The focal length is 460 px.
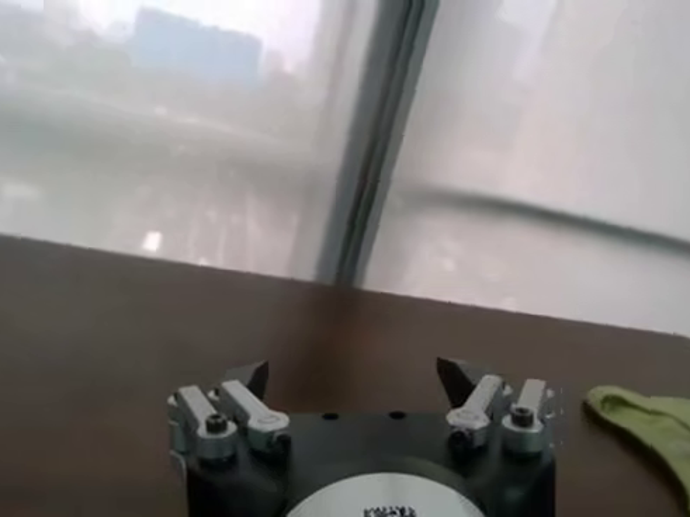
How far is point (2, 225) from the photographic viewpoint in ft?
2.12

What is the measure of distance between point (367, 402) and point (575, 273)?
1.795 feet

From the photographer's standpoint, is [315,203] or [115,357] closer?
[115,357]

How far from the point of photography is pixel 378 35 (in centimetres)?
63.5

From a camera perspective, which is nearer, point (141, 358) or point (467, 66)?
point (141, 358)

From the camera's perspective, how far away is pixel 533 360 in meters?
0.55

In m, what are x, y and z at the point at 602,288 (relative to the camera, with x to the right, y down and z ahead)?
(0.452, 0.053, 0.814)

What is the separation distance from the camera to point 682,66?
2.315 ft

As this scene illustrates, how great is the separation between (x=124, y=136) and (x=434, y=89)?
1.469ft

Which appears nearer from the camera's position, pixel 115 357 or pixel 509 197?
pixel 115 357

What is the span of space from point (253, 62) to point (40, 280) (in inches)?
15.21

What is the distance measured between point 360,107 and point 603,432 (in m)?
0.49

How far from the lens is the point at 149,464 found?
0.31m

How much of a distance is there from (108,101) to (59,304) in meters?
0.32

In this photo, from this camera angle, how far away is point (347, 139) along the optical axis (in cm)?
67.5

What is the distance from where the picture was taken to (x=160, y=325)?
1.524ft

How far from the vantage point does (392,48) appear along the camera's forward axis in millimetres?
641

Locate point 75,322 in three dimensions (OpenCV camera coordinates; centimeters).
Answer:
(-26.0, 6.1, 43.8)

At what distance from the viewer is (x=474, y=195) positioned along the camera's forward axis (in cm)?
72.7

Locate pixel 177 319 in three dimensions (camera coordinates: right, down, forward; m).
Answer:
(-0.175, 0.064, 0.479)

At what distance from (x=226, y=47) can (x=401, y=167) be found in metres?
0.30
